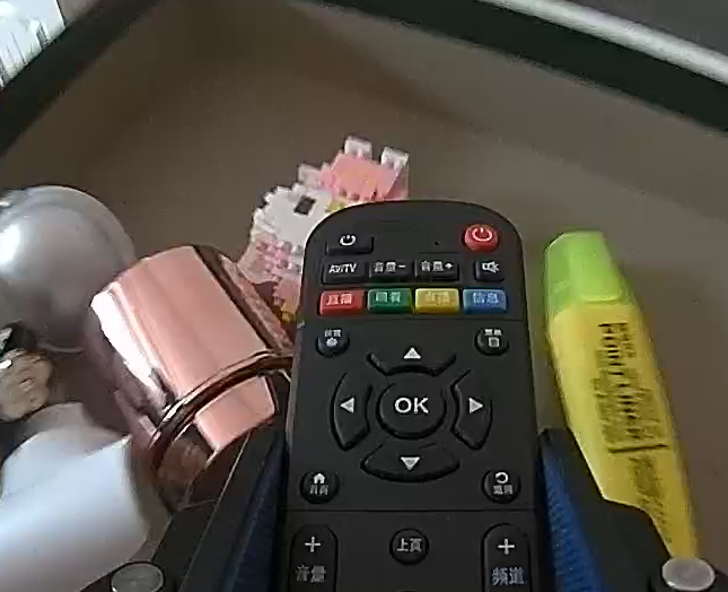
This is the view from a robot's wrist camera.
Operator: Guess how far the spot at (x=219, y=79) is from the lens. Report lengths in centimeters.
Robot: 25.0 centimeters
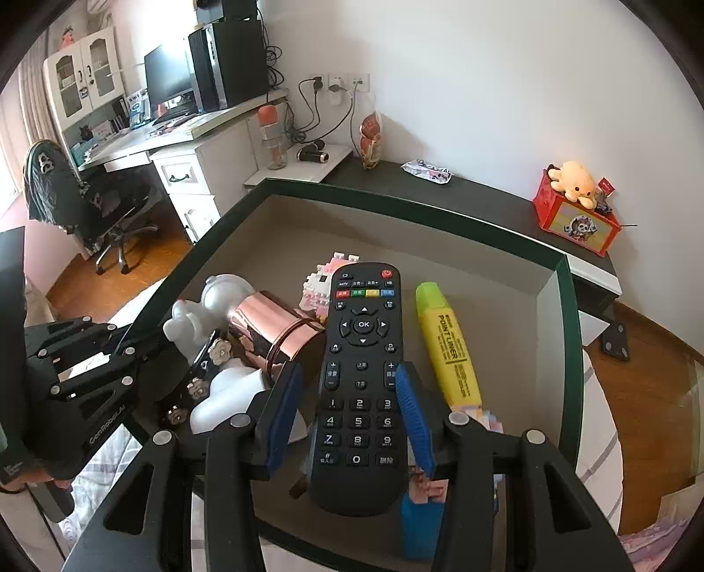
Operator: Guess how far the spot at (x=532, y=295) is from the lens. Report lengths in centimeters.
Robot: 20.5 centimeters
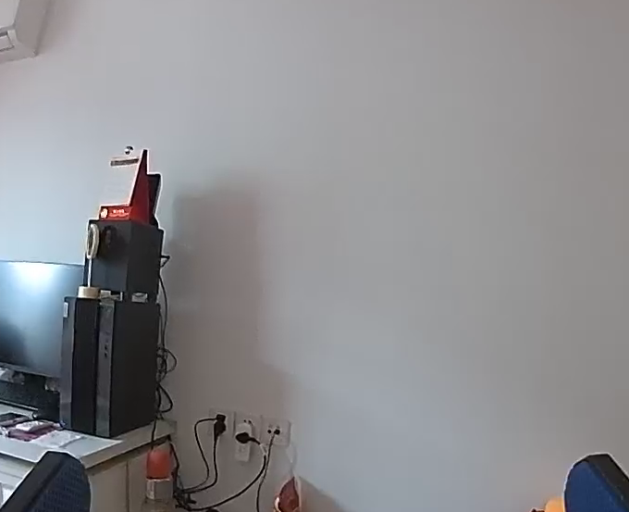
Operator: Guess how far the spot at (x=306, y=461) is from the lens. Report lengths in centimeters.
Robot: 161.1 centimeters
